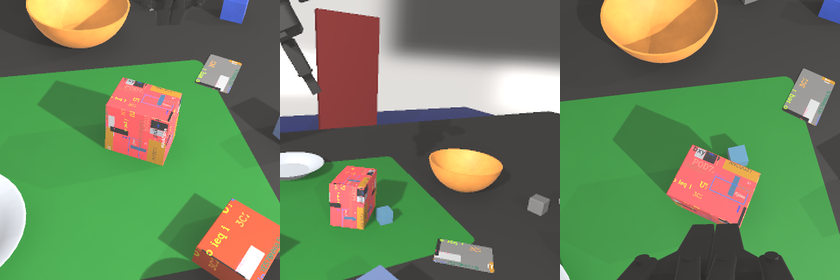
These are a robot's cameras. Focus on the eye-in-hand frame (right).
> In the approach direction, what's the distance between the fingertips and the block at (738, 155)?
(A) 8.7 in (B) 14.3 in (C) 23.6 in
A
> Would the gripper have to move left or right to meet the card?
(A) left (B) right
B
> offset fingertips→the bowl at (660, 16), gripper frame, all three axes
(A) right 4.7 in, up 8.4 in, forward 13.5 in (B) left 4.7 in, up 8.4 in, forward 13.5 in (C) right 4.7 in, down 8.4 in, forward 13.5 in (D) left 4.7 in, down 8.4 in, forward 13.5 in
B
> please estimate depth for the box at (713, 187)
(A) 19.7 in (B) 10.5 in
B
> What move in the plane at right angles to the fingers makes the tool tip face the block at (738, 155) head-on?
right 0.5 in, up 0.0 in
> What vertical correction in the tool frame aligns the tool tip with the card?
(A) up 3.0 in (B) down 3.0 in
A
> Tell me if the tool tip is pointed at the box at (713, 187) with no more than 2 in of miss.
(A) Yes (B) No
A
